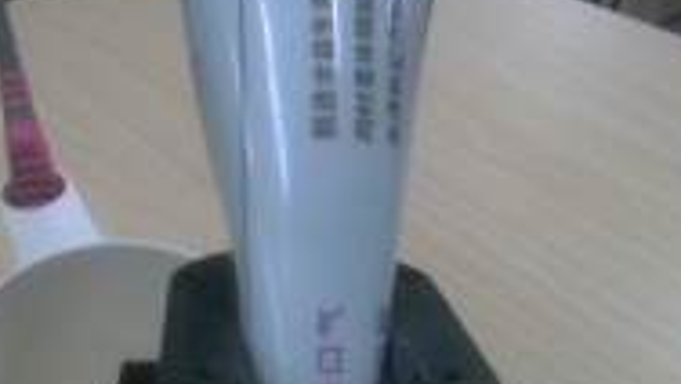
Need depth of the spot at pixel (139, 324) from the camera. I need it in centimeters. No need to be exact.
22 centimeters
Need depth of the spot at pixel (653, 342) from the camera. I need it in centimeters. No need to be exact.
32 centimeters
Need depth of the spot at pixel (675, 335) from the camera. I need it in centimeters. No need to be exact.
32 centimeters
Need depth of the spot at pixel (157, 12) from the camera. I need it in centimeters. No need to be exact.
53 centimeters
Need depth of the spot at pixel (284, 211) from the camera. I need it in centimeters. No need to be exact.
8 centimeters
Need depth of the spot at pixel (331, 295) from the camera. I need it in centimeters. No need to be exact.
8 centimeters
